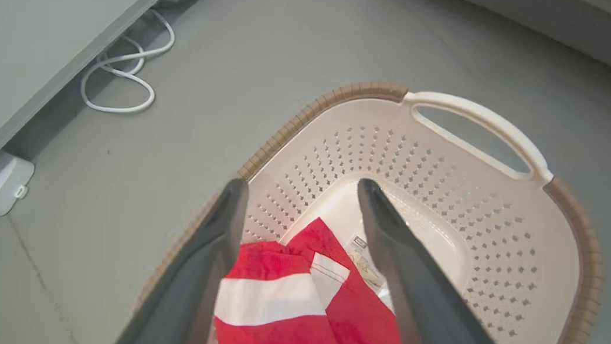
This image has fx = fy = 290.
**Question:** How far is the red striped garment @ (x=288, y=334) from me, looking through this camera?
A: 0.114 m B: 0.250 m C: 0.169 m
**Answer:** B

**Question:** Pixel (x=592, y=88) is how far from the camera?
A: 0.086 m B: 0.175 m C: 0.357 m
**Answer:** C

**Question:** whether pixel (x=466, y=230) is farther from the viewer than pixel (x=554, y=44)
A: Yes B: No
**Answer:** B

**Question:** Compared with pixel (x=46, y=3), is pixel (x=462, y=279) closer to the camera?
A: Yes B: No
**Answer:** A

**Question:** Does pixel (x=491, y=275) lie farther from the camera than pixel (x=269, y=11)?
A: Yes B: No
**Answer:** B

